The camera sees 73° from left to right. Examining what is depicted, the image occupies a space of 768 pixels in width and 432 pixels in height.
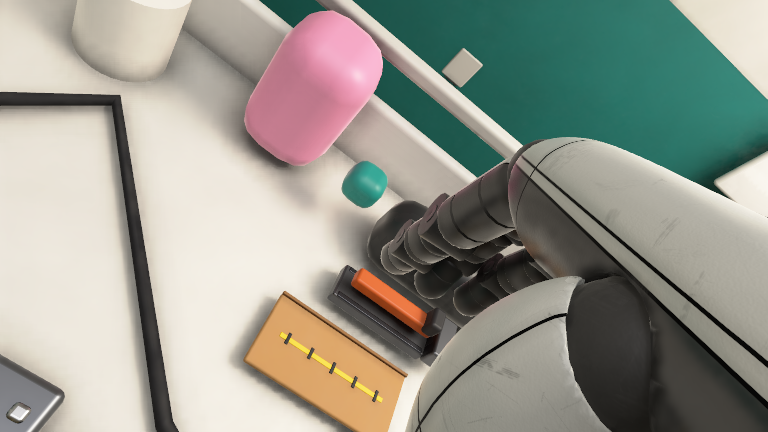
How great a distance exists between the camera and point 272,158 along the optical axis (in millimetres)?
704

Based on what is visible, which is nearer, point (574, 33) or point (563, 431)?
point (563, 431)

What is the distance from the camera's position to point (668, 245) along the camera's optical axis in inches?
3.73

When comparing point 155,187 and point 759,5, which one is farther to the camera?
point 759,5

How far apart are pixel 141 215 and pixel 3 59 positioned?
0.224 m

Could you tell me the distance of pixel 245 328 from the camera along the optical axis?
0.563m

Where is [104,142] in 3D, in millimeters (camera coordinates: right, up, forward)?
(-311, 82, 578)

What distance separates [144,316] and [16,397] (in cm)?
12.0

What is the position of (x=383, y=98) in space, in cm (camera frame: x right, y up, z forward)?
(-0.2, 47.7, 211.4)

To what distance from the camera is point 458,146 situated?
215.6 centimetres

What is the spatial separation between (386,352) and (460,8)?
145.9 centimetres

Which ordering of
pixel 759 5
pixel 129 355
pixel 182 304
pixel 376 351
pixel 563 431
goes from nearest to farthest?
pixel 563 431 → pixel 129 355 → pixel 182 304 → pixel 376 351 → pixel 759 5

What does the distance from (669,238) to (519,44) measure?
185.7 cm

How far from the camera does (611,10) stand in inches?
64.77

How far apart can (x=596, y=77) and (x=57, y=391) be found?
1.811 m

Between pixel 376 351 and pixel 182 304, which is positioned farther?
pixel 376 351

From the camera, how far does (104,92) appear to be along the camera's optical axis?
61.0cm

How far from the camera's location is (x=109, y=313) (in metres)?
0.495

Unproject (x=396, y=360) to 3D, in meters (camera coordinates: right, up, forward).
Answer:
(0.016, -0.181, 0.654)

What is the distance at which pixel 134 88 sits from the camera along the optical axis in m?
0.636

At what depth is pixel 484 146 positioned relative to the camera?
2117mm

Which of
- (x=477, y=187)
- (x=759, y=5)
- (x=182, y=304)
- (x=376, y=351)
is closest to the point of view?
(x=477, y=187)

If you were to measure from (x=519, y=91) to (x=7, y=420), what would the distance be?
71.71 inches
